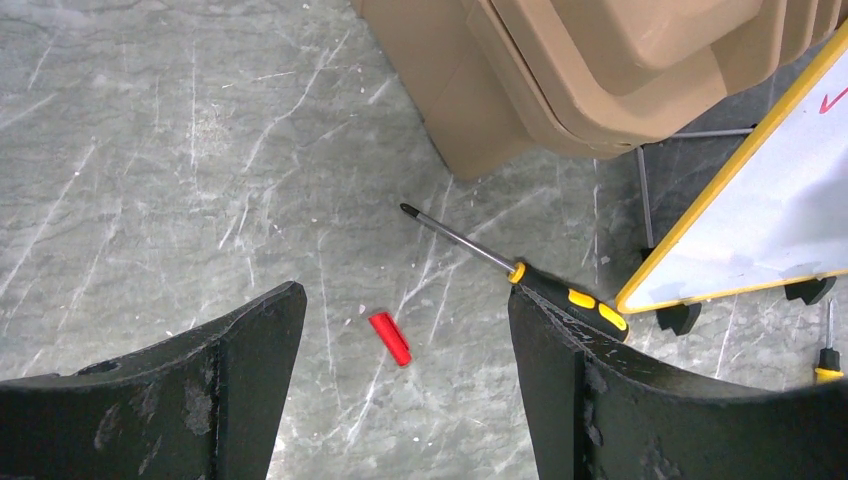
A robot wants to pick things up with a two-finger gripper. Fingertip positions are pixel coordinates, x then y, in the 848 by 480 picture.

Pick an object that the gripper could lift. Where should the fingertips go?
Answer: [[357, 287], [421, 387]]

